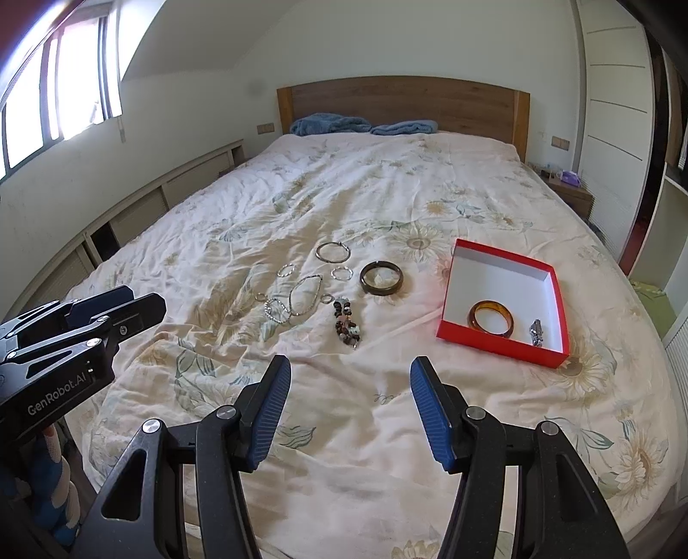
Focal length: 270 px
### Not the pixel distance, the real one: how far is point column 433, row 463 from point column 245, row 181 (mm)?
1223 millimetres

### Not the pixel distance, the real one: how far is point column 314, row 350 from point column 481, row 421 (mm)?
291 millimetres

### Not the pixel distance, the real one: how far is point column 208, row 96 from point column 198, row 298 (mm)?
1961 millimetres

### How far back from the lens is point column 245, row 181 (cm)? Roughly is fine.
107 centimetres

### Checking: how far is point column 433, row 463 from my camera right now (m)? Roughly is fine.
0.22 metres

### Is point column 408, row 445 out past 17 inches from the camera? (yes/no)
no

